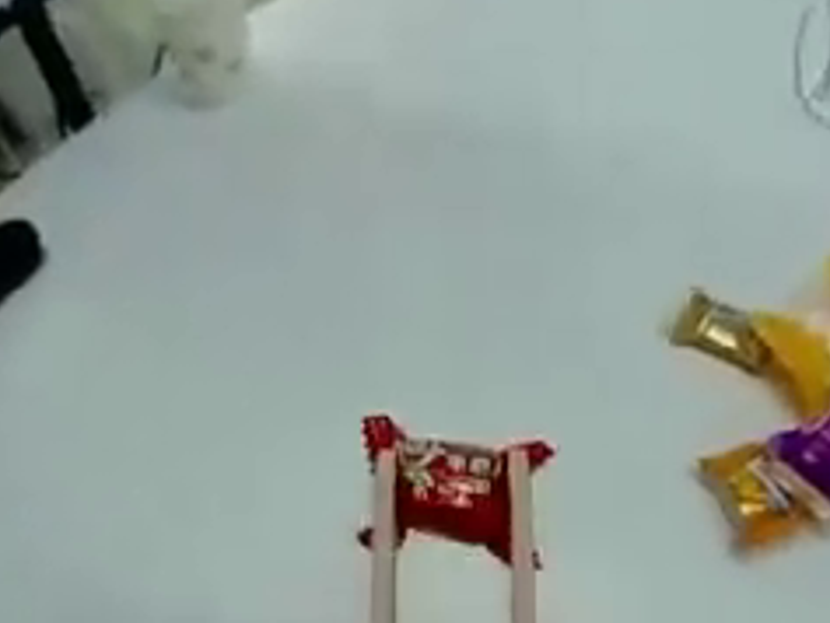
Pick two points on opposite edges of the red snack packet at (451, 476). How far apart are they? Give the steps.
Physical size ≈ 2.1 cm
Edges: (441, 537), (457, 441)
Size in the image = √((457 − 441)² + (537 − 441)²) = 97 px
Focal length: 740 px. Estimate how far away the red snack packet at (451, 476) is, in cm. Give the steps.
Distance from the camera = focal length × physical size ÷ size in the image = 740 × 2.1 ÷ 97 = 16.0 cm
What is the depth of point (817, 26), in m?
0.477
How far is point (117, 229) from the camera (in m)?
0.428
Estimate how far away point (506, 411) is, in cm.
29.6
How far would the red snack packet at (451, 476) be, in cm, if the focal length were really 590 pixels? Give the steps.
Distance from the camera = focal length × physical size ÷ size in the image = 590 × 2.1 ÷ 97 = 12.8 cm
